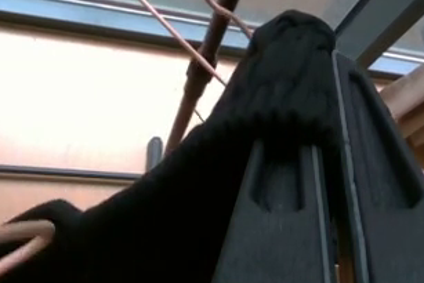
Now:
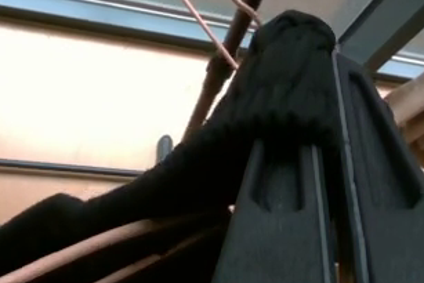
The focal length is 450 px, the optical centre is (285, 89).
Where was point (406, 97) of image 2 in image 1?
[398, 94]
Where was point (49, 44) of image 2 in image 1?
[35, 47]
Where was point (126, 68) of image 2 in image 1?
[115, 69]
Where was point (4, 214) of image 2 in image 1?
out of view
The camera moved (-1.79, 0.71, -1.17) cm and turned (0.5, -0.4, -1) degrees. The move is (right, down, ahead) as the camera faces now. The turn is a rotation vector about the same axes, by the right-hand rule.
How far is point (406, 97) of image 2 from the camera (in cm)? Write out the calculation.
Match in image 1: (398, 94)
Lens distortion: small
With the camera's turn undone = (398, 94) rotated by (-0.5, 0.4, 1) degrees = (401, 100)
Parallax in x = 401 - 406 = -5 px, too small to triangulate
Estimated depth ≈ 144.6 cm
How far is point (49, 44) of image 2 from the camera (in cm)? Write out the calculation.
Match in image 1: (35, 47)
Lens distortion: small
With the camera's turn undone = (35, 47) rotated by (-0.5, 0.4, 1) degrees = (40, 47)
Parallax in x = 40 - 49 = -9 px, too small to triangulate
Estimated depth ≈ 129.0 cm
